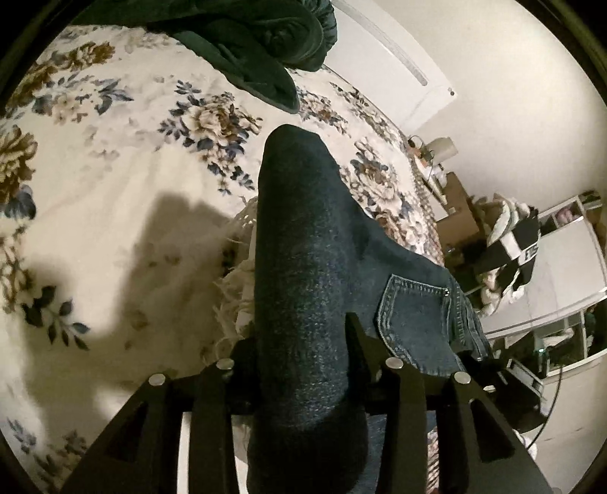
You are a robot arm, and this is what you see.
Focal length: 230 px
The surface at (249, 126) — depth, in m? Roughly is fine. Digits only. 0.36
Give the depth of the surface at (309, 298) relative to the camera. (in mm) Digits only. 88
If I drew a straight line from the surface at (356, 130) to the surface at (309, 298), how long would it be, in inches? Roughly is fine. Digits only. 29
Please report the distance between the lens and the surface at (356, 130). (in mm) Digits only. 660
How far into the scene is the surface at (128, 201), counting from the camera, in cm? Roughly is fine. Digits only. 19
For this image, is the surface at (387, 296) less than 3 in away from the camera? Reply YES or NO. NO.
